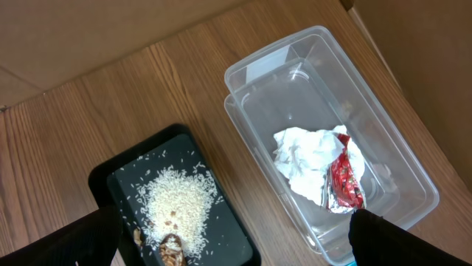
> The black tray @ (119, 173) is on the left or the right of the end effector?
left
> Depth of the black tray @ (119, 173) from the viewer (centimeters)?
42.3 centimeters
